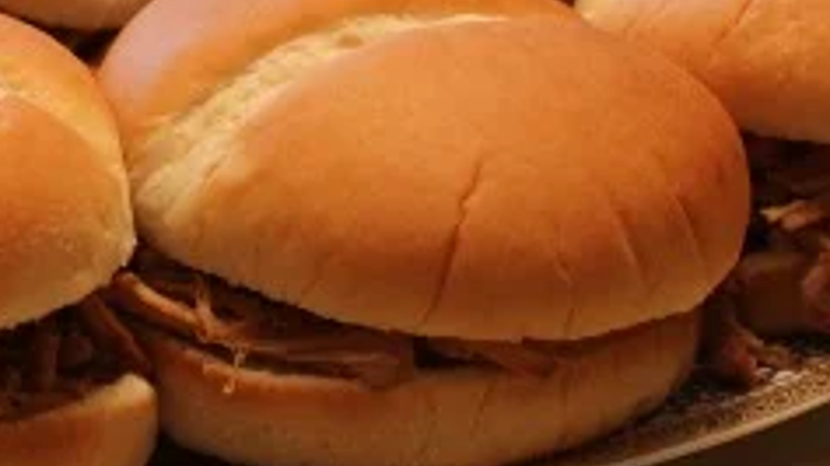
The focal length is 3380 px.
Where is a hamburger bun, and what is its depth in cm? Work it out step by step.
Location: (422, 148)
Endpoints: (99, 71), (744, 225)
Apparent span = √((744 − 99)² + (225 − 71)²) = 663 px
Actual span ≈ 11.2 cm
Depth = focal length × actual span / apparent span = 3380 × 11.2 / 663 = 57.1 cm
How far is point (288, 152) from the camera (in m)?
0.565
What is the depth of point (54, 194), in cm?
55.5
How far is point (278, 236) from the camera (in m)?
0.560
